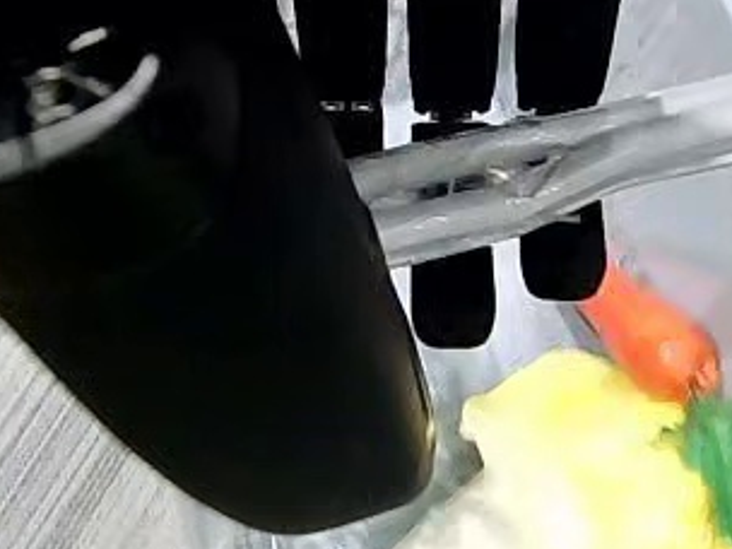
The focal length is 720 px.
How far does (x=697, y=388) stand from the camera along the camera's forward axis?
36.9 centimetres

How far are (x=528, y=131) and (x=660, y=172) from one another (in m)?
0.022

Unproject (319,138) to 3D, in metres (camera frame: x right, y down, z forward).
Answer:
(-0.004, -0.012, 0.065)

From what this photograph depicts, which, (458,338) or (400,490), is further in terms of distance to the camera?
(458,338)

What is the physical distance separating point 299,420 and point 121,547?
25.70 inches

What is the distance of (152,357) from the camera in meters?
0.065

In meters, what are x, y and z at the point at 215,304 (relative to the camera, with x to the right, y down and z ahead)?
(-0.013, 0.002, 0.063)

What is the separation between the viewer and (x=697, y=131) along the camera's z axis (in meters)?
0.105

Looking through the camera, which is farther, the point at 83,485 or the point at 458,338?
the point at 83,485

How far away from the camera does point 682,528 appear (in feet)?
1.147

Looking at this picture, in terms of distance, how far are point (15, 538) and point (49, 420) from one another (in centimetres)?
10.2

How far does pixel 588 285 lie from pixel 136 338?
0.328 ft

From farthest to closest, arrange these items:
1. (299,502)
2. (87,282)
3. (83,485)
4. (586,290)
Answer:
(83,485) > (586,290) > (299,502) > (87,282)

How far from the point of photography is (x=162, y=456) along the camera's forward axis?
0.248 feet

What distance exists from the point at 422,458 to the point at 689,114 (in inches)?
2.54

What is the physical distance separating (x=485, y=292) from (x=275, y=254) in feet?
0.269

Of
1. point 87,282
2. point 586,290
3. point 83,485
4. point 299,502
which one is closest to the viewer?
point 87,282

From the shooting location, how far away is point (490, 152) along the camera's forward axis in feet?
0.334

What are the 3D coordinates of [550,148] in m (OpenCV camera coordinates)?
(0.027, -0.018, 0.102)

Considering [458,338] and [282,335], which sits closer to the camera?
[282,335]

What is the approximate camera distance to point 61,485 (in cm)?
69.4

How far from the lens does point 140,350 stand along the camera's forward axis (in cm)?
6.5

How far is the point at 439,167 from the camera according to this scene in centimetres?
10.3
